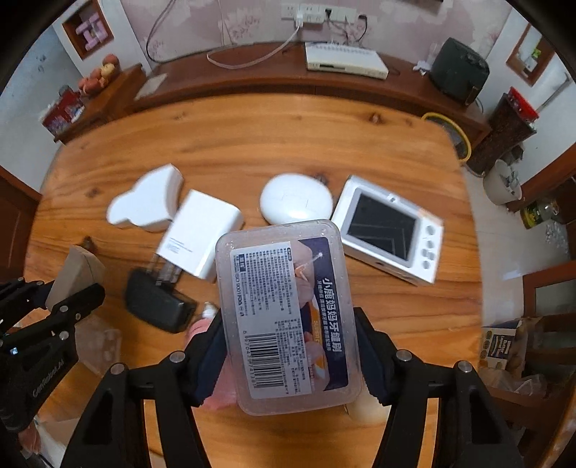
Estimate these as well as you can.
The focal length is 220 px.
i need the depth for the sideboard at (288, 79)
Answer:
61.1cm.
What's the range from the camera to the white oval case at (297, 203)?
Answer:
15.2cm.
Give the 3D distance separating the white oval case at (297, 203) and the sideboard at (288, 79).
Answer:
74.4cm.
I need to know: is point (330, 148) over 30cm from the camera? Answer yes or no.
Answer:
No.
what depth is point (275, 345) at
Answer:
8.5cm.
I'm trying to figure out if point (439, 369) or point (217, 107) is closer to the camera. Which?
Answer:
Point (439, 369).
